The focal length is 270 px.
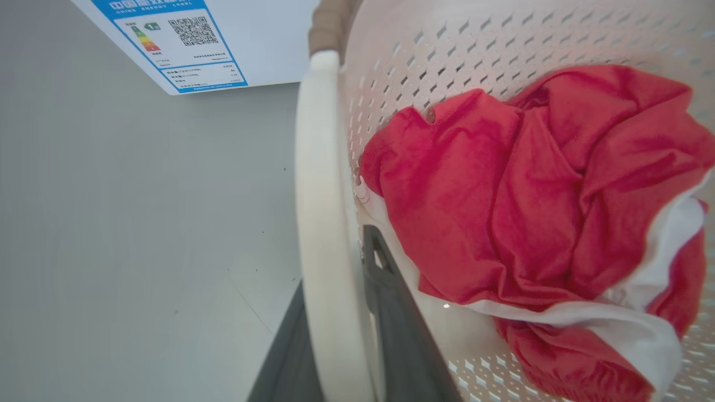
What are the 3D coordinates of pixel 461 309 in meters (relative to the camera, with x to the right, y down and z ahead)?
(0.076, 0.070, 0.195)

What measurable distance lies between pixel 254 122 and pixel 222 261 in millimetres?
108

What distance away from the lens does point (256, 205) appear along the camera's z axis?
207 millimetres

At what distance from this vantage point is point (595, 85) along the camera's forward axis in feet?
0.565

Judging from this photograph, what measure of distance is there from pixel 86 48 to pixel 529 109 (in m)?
0.332

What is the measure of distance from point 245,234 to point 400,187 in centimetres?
11.8

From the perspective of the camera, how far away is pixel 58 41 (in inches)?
7.90

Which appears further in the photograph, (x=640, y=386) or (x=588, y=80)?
(x=588, y=80)

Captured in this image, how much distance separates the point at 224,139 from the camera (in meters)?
0.209

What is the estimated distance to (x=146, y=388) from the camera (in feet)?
0.615

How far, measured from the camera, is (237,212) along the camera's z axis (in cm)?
20.5

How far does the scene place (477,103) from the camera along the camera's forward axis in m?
0.189

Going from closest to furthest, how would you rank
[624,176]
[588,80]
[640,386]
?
[640,386] → [624,176] → [588,80]

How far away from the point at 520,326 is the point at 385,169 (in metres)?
0.132

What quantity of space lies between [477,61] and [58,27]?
318 mm

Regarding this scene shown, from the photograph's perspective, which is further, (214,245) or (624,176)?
(214,245)

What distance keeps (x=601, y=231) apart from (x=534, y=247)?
0.119ft

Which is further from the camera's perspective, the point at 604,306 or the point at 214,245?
the point at 214,245

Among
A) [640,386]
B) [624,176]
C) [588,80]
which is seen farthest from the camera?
[588,80]

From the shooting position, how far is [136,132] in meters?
0.202

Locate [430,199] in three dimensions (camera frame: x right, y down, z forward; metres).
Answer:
(0.053, -0.009, 0.191)

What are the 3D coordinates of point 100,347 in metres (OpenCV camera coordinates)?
(-0.179, 0.096, 0.187)

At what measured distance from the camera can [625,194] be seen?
0.148m
